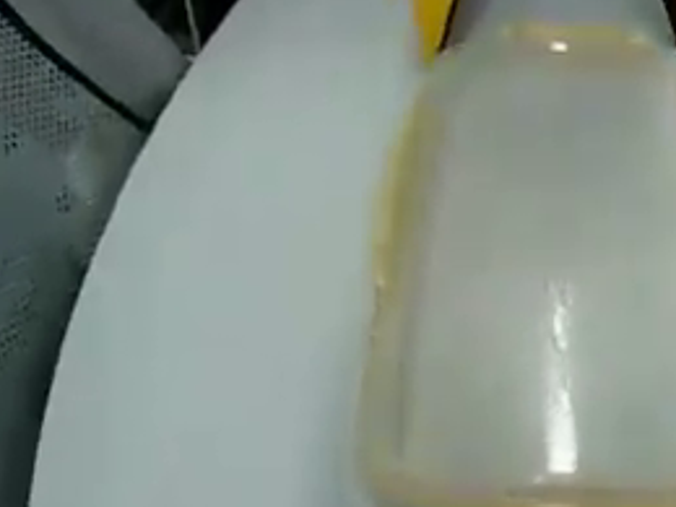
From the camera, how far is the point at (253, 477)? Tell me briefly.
14.4 cm.
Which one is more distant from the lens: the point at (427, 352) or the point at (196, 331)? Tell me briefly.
The point at (196, 331).
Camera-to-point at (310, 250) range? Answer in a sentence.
I'd estimate 17.9 cm.
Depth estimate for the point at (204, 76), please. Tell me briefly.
26.0 cm or so.
